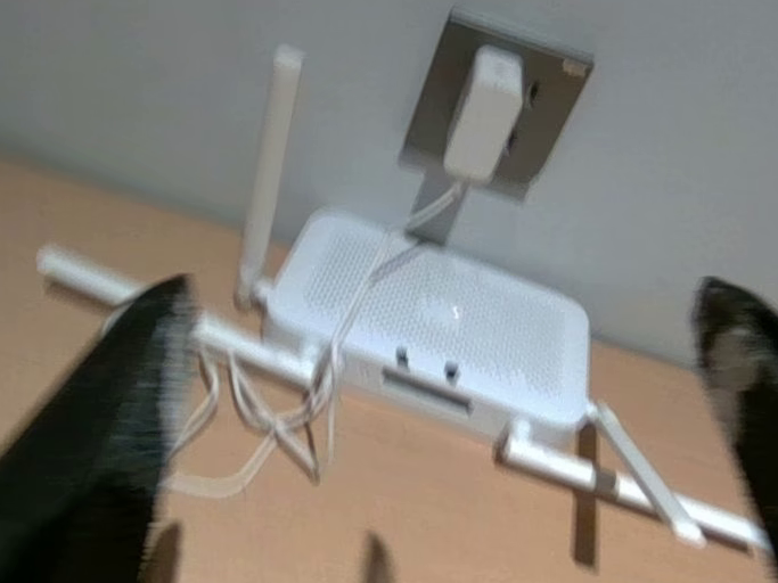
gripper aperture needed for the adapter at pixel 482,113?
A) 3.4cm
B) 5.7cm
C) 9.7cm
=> A
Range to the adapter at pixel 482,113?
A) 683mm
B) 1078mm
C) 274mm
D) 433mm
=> D
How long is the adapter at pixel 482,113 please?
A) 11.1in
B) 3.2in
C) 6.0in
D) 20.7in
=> B
